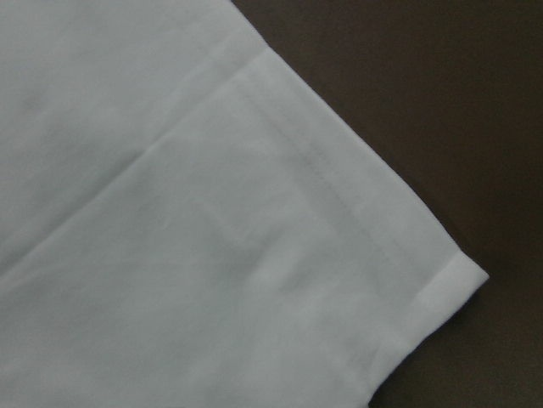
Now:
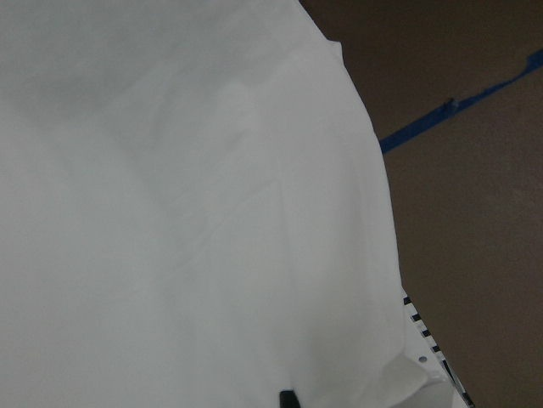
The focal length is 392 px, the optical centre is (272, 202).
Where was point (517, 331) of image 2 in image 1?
out of view
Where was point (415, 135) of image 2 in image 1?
out of view
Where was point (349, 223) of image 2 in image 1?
out of view
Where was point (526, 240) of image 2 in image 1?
out of view
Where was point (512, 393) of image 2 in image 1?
out of view
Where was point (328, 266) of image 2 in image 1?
out of view
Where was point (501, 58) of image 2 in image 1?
out of view
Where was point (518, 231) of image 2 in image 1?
out of view
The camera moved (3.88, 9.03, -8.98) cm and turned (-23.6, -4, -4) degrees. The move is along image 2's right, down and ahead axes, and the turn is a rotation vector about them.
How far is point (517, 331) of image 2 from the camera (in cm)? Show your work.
Match in image 1: out of view, so can't triangulate
Depth by eye ~ 30.5 cm
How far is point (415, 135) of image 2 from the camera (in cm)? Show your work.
Match in image 1: out of view, so can't triangulate
Depth by eye ~ 26.5 cm
